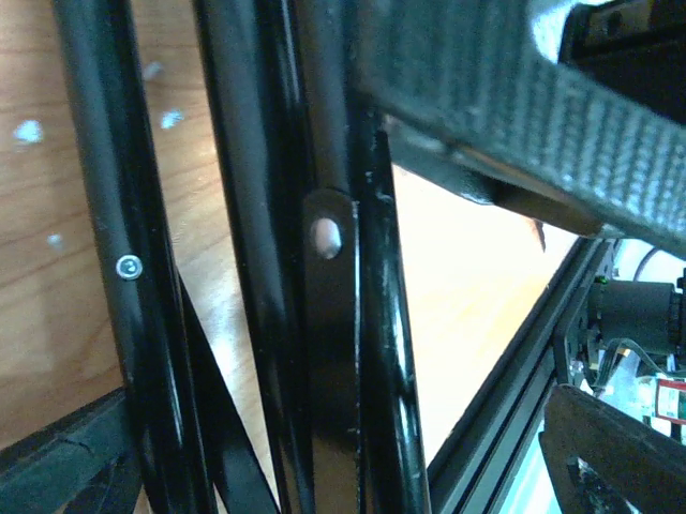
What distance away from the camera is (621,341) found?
1.174 ft

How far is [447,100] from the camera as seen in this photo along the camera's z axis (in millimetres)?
38

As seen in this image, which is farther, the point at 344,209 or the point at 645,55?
the point at 645,55

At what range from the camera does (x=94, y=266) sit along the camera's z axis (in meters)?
0.09

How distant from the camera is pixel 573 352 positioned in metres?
0.34

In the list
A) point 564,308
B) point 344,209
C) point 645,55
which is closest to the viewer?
point 344,209

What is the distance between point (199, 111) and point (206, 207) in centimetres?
2.5

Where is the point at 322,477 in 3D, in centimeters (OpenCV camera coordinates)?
(-0.3, 3.6, 6.9)

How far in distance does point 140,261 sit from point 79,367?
32mm

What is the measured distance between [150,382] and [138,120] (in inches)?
1.96

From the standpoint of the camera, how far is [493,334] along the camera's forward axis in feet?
0.81

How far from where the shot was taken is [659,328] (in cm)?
33.9

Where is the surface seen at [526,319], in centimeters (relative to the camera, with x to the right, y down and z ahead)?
(13.2, 4.3, 29.5)

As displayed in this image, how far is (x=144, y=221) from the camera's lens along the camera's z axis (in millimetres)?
77

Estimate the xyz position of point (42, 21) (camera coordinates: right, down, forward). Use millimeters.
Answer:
(-59, -47, 83)

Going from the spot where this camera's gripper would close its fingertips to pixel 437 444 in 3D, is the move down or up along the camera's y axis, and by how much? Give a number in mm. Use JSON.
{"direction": "down", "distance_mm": 56}

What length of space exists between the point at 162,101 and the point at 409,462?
96mm

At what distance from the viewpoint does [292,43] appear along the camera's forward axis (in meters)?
0.06

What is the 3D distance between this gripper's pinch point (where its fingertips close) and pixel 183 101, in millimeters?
85

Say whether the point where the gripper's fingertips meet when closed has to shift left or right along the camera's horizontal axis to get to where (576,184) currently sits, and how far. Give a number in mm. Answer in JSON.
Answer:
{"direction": "right", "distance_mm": 22}

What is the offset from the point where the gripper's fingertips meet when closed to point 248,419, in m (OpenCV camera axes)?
(-0.028, 0.012, 0.026)

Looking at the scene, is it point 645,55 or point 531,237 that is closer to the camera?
point 645,55

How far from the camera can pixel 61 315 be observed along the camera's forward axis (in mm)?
86

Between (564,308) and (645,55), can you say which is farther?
(564,308)

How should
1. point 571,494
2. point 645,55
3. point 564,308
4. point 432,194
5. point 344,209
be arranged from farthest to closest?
point 564,308 → point 432,194 → point 645,55 → point 571,494 → point 344,209

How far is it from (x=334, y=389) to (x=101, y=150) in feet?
0.19

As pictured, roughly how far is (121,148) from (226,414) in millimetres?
62
